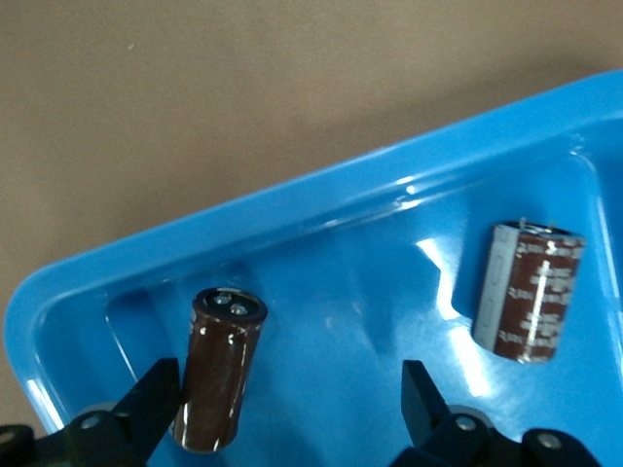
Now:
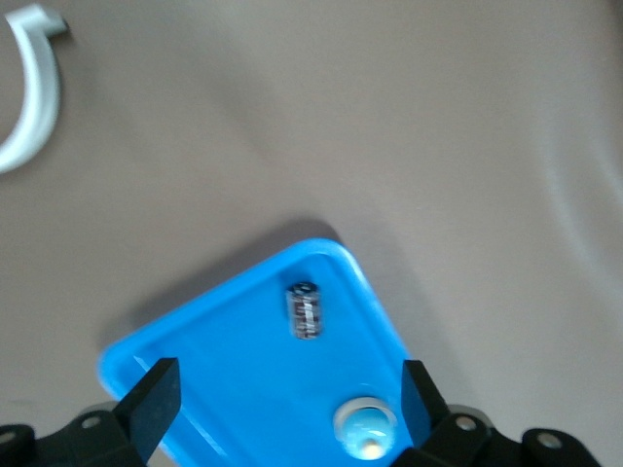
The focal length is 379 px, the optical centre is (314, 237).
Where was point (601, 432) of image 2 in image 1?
out of view
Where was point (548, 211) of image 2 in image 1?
out of view
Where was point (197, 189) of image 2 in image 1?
out of view
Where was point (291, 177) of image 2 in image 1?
out of view
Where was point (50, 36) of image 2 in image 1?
out of view
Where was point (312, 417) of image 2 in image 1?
out of view
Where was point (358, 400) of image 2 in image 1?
out of view
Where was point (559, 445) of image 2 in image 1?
on the gripper
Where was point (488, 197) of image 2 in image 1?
out of view
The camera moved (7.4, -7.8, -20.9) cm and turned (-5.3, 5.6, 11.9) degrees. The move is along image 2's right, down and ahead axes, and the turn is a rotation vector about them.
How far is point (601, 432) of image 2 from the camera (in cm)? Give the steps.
Match in image 1: out of view, so can't triangulate
Depth by eye ≈ 46.3 cm
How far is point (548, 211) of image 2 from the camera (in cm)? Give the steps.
Match in image 1: out of view, so can't triangulate
Depth by eye ≈ 36.2 cm
